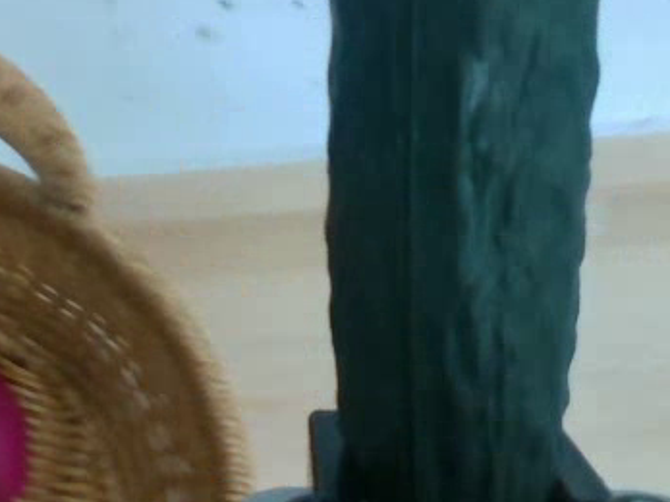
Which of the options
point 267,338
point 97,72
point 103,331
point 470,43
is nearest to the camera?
point 470,43

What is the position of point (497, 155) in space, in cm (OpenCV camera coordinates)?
(1.8, -1.1, 13.3)

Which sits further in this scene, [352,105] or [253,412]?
[253,412]

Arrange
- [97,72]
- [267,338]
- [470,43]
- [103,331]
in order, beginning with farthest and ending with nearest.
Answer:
[97,72] > [267,338] > [103,331] > [470,43]

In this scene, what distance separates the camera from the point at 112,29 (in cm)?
47.8

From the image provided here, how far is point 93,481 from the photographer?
1.335 feet

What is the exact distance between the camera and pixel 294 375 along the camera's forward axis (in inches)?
16.88

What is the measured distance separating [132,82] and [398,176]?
354 millimetres

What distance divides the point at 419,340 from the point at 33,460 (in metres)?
0.299

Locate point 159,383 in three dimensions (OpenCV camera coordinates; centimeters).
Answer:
(-5.8, 4.4, 38.4)

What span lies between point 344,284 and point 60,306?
0.276 meters

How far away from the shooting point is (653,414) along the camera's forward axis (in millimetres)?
436

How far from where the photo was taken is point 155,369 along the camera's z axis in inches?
15.05

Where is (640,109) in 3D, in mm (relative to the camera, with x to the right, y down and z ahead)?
(122, -57, 485)

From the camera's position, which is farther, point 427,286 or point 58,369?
point 58,369

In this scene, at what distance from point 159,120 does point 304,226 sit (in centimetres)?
7.6

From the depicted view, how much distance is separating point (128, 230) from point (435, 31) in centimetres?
32.4

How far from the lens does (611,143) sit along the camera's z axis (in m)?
0.467

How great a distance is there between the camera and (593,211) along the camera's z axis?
457mm

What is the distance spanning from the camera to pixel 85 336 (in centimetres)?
40.3

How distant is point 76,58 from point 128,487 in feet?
0.588

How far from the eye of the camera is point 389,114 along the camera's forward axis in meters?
0.134

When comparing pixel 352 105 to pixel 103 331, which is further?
pixel 103 331
